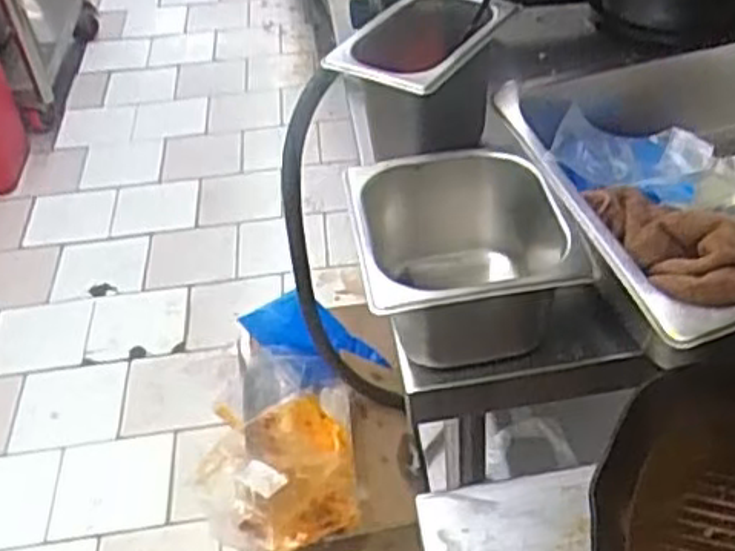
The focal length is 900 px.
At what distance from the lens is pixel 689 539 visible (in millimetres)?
558

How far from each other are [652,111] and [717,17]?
10.22 inches

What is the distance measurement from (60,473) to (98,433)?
0.344ft

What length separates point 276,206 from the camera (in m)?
2.364

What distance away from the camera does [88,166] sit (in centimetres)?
276.7

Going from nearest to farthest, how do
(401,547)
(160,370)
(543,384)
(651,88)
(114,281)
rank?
(543,384) → (651,88) → (401,547) → (160,370) → (114,281)

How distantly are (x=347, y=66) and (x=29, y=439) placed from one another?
1367 mm

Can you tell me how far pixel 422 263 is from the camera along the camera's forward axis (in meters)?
0.766

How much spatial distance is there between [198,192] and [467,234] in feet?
5.600

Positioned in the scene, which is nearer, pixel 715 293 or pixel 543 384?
pixel 715 293

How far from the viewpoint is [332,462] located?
1.312 m

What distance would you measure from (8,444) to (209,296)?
0.505m

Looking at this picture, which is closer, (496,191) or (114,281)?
(496,191)

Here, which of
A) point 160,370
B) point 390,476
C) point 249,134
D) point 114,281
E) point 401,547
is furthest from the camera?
point 249,134

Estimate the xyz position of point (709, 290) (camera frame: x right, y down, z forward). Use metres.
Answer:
(0.239, 0.011, 0.609)

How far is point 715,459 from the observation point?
586 mm

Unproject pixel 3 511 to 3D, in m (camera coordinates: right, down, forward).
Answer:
(-0.677, 0.443, 1.794)

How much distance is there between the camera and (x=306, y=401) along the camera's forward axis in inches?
53.83

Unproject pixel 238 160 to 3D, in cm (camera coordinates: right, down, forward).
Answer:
(-35.1, -31.8, 253.7)

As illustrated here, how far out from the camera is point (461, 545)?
1.940 feet

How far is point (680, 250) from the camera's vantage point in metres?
0.637

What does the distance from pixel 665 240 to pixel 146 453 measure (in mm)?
1381

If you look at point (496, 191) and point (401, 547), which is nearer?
point (496, 191)
